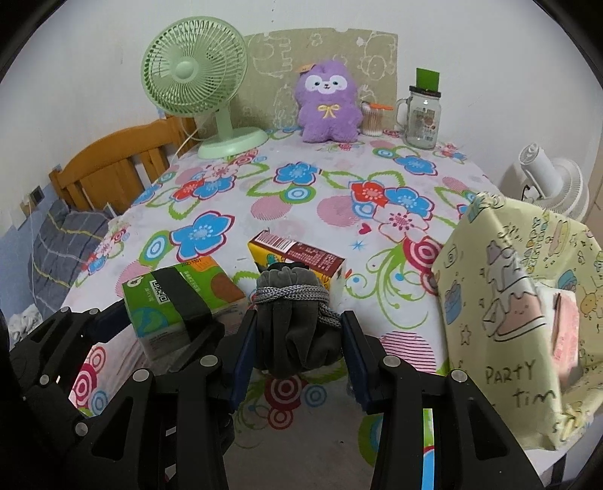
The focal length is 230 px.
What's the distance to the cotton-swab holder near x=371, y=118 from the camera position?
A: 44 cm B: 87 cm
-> A
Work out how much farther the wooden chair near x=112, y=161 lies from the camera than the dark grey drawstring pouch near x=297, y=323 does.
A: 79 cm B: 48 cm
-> B
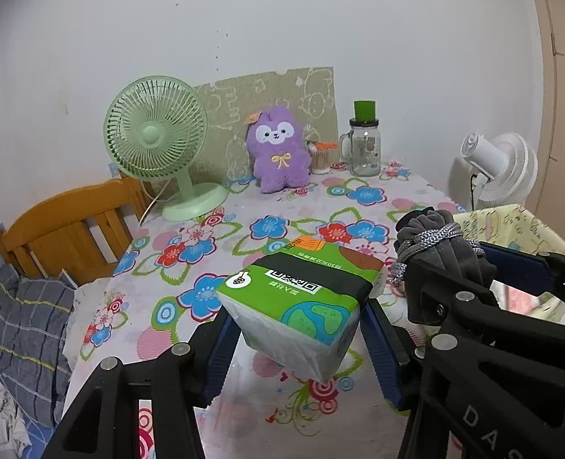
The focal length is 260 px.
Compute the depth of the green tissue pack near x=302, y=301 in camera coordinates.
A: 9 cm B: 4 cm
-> A
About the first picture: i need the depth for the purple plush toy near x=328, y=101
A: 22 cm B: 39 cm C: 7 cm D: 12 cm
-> B
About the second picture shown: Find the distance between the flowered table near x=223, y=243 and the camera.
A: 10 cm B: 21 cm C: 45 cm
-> C
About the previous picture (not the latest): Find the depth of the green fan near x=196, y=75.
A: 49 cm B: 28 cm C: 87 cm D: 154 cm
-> B
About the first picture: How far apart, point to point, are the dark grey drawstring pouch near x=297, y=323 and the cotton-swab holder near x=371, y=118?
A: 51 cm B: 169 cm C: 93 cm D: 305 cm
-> A
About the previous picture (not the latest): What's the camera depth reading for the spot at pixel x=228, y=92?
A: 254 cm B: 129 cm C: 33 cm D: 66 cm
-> C
